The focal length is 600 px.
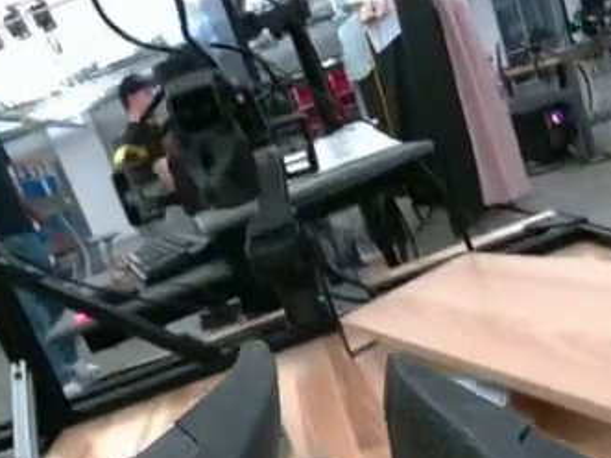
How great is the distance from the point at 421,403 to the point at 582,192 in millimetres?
4287

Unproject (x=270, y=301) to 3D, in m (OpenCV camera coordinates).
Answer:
(-0.064, 0.133, 1.081)

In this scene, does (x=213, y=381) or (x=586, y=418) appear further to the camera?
(x=213, y=381)

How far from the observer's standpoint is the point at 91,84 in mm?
3990

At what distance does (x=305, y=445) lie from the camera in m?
0.522

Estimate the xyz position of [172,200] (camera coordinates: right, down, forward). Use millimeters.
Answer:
(-123, -26, 553)

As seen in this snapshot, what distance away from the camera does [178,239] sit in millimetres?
1223

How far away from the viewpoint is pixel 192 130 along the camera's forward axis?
539mm

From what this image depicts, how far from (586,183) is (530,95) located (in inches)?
42.54

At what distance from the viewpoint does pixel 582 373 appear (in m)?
0.406

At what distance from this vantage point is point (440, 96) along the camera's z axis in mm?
3744

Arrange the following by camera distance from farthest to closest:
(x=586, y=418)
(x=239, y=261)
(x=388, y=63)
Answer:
(x=388, y=63), (x=239, y=261), (x=586, y=418)

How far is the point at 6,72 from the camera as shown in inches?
151.13

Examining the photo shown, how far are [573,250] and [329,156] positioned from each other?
628mm

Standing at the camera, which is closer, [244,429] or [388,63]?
[244,429]

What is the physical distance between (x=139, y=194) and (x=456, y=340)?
31.0 centimetres

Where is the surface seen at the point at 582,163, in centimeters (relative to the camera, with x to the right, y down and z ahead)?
(210.5, -49.1, 472.0)

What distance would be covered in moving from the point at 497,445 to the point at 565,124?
16.974 ft

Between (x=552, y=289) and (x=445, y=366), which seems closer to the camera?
(x=445, y=366)

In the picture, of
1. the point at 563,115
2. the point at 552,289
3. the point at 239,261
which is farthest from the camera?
the point at 563,115

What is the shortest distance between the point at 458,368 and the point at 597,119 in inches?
215.99

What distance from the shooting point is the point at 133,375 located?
0.806 meters

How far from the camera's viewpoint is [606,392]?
1.233 feet
